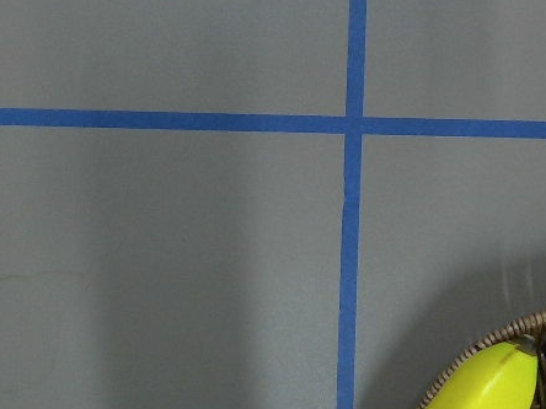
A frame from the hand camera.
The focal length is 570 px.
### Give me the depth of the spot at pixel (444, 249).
327 millimetres.

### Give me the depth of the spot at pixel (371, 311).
334 millimetres.

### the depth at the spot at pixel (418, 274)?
329 millimetres.

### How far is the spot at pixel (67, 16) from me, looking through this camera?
330 millimetres.

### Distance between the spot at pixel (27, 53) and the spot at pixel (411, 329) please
275 millimetres.

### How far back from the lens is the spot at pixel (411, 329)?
333 millimetres.

